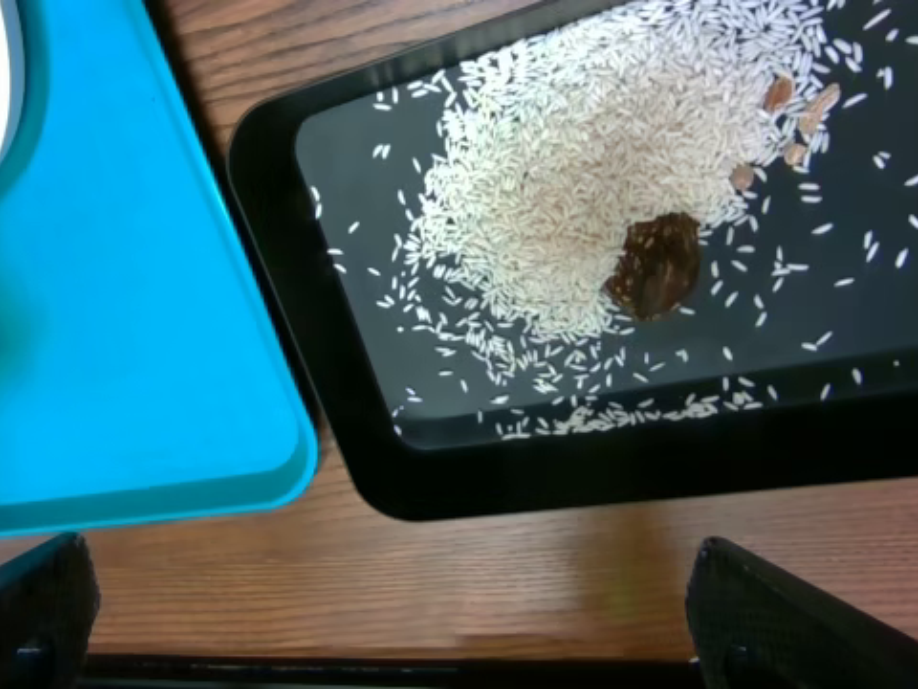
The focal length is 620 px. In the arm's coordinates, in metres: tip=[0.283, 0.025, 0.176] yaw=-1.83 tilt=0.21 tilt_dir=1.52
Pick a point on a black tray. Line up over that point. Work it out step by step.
Black tray: at (442, 471)
Where the gripper would land: (484, 231)
Gap right in the image ≈ -0.011 m
Gap up in the image ≈ -0.119 m
Image right, in the arm's axes = (cos(yaw), sin(yaw)) = (cos(-1.83), sin(-1.83)) = (-0.256, -0.967)
Image up, in the arm's axes = (-sin(yaw), cos(yaw)) = (0.967, -0.256)
Move = gap right × image right + gap up × image up = -0.011 × (-0.256, -0.967) + (-0.119) × (0.967, -0.256) = (-0.112, 0.041) m
New position = tip + move = (0.283, 0.025) + (-0.112, 0.041) = (0.171, 0.066) m
Distance to move = √((-0.112)² + 0.041²) = 0.119 m
Already lined up (within 0.02 m)? 0.119 ≥ 0.02, so no
